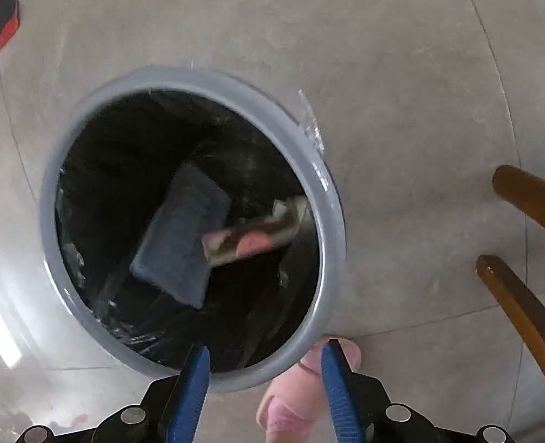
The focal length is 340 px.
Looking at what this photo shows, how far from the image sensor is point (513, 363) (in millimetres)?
415

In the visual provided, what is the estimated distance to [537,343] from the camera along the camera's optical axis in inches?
9.59

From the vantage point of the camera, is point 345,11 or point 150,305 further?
point 345,11

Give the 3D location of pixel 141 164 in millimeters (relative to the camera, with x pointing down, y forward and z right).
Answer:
(-54, 284, -117)

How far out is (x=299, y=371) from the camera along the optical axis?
45.4cm

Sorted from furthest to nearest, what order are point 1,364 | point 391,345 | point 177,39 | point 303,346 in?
point 1,364 > point 391,345 > point 177,39 > point 303,346

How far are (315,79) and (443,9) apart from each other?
19.6cm

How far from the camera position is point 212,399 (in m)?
0.549

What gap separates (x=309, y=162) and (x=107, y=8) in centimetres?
45.7

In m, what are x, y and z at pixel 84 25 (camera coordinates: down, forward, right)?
(-0.323, 0.402, -0.288)

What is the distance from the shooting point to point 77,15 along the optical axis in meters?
0.398

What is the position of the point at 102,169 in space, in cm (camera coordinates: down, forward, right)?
(-4.6, 24.6, -13.7)

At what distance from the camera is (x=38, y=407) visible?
29.49 inches

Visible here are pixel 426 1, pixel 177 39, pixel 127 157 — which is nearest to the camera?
pixel 127 157

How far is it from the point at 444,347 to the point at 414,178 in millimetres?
259

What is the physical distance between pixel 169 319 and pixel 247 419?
0.387 metres

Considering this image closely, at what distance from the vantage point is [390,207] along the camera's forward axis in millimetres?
400

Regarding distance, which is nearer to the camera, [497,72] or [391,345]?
[497,72]

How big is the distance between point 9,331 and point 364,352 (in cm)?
87.2

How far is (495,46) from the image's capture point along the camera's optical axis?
31.1 cm

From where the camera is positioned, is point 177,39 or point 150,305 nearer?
point 150,305

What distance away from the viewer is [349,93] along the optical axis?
37.3cm

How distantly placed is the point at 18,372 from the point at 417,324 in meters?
1.047
